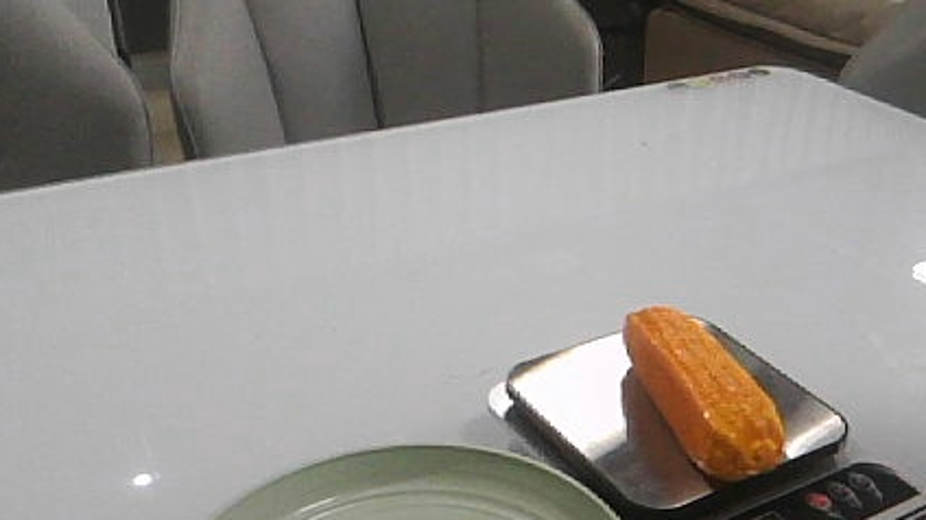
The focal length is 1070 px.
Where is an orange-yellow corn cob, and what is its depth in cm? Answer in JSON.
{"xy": [719, 414], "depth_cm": 47.8}
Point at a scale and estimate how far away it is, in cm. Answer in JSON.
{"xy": [817, 516], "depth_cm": 50.1}
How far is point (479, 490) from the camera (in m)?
0.517
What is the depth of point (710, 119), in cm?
103.4
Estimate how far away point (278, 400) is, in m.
0.596
